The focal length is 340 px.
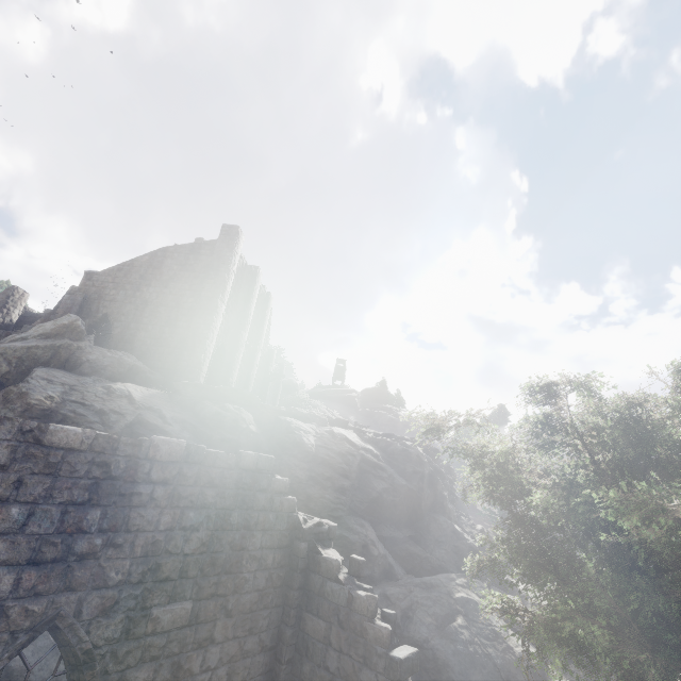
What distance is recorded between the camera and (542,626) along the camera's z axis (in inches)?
259

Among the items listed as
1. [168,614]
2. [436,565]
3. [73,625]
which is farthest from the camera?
[436,565]

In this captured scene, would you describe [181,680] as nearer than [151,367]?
Yes

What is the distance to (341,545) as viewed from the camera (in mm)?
14812

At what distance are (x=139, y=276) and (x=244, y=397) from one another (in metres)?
12.9

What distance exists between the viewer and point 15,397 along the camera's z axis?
41.1 ft

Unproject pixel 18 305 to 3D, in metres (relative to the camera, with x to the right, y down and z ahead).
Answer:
(-22.98, -2.47, 24.31)

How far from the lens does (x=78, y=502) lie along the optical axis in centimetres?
568

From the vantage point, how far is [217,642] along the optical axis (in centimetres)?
708

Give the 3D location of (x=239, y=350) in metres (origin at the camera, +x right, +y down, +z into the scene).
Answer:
(-8.08, 0.81, 27.38)

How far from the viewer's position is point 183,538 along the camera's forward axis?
6848 mm

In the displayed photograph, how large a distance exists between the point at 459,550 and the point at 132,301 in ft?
85.0

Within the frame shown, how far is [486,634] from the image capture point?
14562mm

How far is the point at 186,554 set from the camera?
686 cm

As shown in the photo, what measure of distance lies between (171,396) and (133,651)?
12.2m

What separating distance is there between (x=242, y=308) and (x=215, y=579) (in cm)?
2267

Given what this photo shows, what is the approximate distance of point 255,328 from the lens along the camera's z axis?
31.6m

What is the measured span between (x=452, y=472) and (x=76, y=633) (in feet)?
90.9

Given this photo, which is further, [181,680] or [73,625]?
[181,680]

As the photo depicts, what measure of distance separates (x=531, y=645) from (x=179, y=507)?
18.3m

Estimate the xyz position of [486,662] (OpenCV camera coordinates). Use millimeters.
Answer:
(5777, 12710, 13445)

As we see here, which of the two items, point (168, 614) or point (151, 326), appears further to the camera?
point (151, 326)

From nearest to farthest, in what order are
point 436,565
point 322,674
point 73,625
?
point 73,625 < point 322,674 < point 436,565
